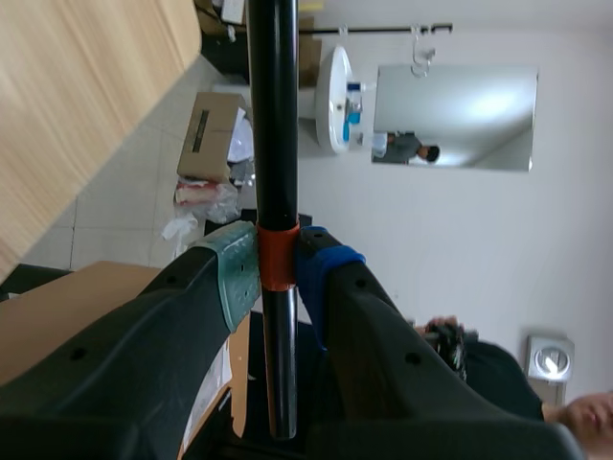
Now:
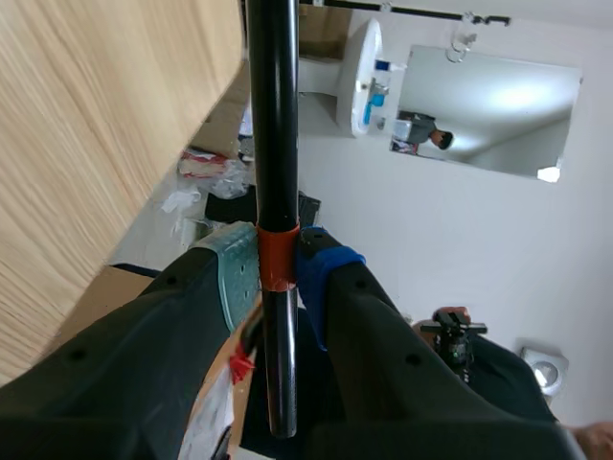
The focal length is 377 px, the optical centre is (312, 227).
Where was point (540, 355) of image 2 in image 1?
[547, 341]
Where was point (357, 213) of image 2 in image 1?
[349, 225]
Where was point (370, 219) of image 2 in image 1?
[361, 230]
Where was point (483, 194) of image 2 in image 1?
[464, 192]
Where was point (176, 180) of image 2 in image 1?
[173, 208]
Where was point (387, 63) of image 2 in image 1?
[358, 84]
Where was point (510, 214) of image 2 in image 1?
[493, 207]
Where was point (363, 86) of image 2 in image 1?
[338, 107]
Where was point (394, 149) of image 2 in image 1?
[374, 160]
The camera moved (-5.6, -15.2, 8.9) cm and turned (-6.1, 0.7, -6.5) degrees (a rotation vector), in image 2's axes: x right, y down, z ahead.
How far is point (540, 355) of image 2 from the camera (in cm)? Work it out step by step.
Same point in image 1: (547, 341)
Lens distortion: small
With the camera's turn undone = (547, 341) rotated by (6.1, -0.7, 6.5) degrees = (522, 322)
Disparity in y = 322 - 355 = -33 px
Pixels from centre = 322 - 227 = 95 px
Depth = (focal length * move down - pixels from centre * move ahead) / disparity = (377 * (-15.2) - 95 * 8.9) / (-33) = (-5730.4 - 845.5) / (-33) = -6575.9 / (-33) = 199.3 cm
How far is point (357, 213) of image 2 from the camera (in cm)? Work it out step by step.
Same point in image 1: (349, 225)
Lens distortion: small
With the camera's turn undone = (349, 225) rotated by (6.1, -0.7, 6.5) degrees = (347, 189)
Disparity in y = 189 - 213 = -24 px
Pixels from centre = 189 - 227 = -38 px
Depth = (focal length * move down - pixels from centre * move ahead) / disparity = (377 * (-15.2) - (-38) * 8.9) / (-24) = (-5730.4 - (-338.2)) / (-24) = -5392.2 / (-24) = 224.7 cm
